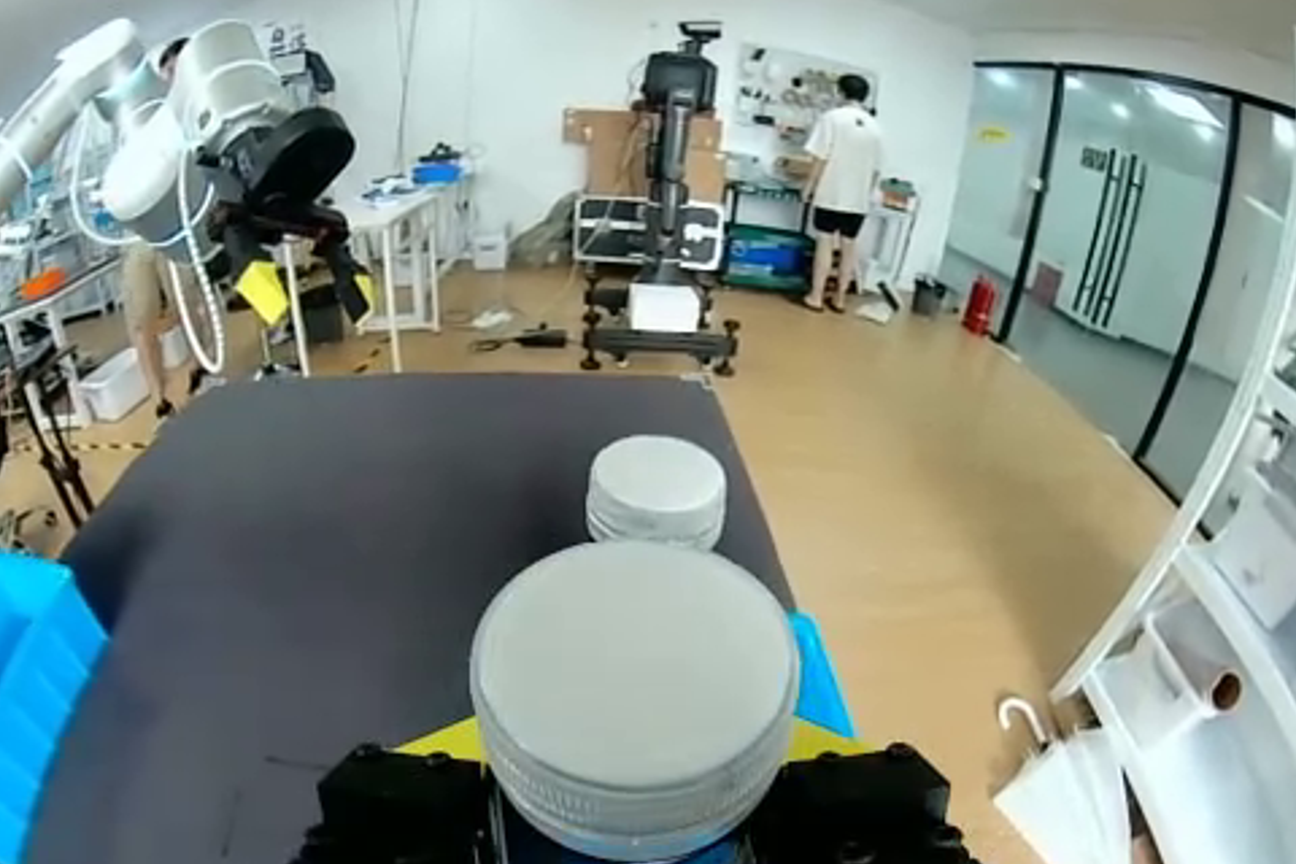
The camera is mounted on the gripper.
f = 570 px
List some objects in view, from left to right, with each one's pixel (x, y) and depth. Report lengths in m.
- white table: [417, 217]; 2.238 m
- white storage bin: [490, 249]; 3.524 m
- cardboard box: [616, 141]; 3.178 m
- red fire extinguisher: [976, 319]; 3.569 m

